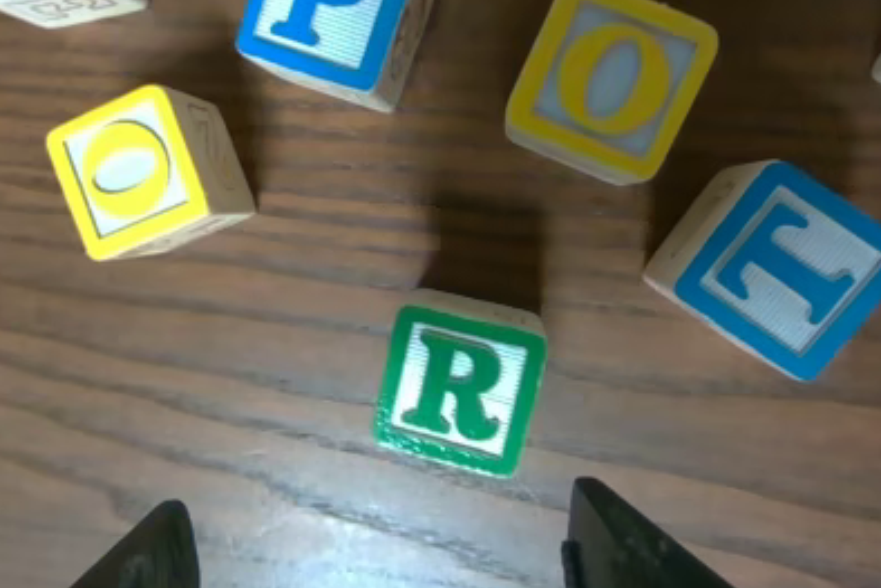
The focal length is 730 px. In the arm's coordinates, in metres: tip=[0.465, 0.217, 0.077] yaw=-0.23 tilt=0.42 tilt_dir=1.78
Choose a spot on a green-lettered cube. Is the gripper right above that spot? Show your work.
Green-lettered cube: at (466, 343)
Going straight down, the gripper lands at: (411, 454)
Gap right in the picture ~ 0.011 m
Gap up in the picture ~ 0.023 m
Picture right, in the arm's axes = (cos(yaw), sin(yaw)) = (cos(-0.23), sin(-0.23)) = (0.974, -0.228)
Picture up, in the arm's axes = (-sin(yaw), cos(yaw)) = (0.228, 0.974)
Move = gap right * picture right + gap up * picture up = 0.011 * (0.974, -0.228) + 0.023 * (0.228, 0.974) = (0.016, 0.020) m
Goal = tip + move = (0.465, 0.217) + (0.016, 0.020) = (0.481, 0.237) m
Distance to move = sqrt(0.016**2 + 0.020**2) = 0.026 m
Lined up (within 0.02 m)? 0.026 >= 0.02, so no
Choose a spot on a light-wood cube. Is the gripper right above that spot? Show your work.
Light-wood cube: at (141, 153)
Going straight down, the gripper lands at: (411, 454)
Gap right in the picture ~ -0.055 m
Gap up in the picture ~ 0.061 m
Picture right, in the arm's axes = (cos(yaw), sin(yaw)) = (cos(-0.23), sin(-0.23)) = (0.974, -0.228)
Picture up, in the arm's axes = (-sin(yaw), cos(yaw)) = (0.228, 0.974)
Move = gap right * picture right + gap up * picture up = -0.055 * (0.974, -0.228) + 0.061 * (0.228, 0.974) = (-0.040, 0.072) m
Goal = tip + move = (0.465, 0.217) + (-0.040, 0.072) = (0.425, 0.289) m
Distance to move = sqrt((-0.040)**2 + 0.072**2) = 0.082 m
Lined up (within 0.02 m)? 0.082 >= 0.02, so no
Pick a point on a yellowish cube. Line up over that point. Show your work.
Yellowish cube: at (624, 52)
Going straight down, the gripper lands at: (411, 454)
Gap right in the picture ~ 0.039 m
Gap up in the picture ~ 0.077 m
Picture right, in the arm's axes = (cos(yaw), sin(yaw)) = (cos(-0.23), sin(-0.23)) = (0.974, -0.228)
Picture up, in the arm's axes = (-sin(yaw), cos(yaw)) = (0.228, 0.974)
Move = gap right * picture right + gap up * picture up = 0.039 * (0.974, -0.228) + 0.077 * (0.228, 0.974) = (0.056, 0.066) m
Goal = tip + move = (0.465, 0.217) + (0.056, 0.066) = (0.521, 0.283) m
Distance to move = sqrt(0.056**2 + 0.066**2) = 0.087 m
Lined up to begin with (within 0.02 m)? 0.087 >= 0.02, so no
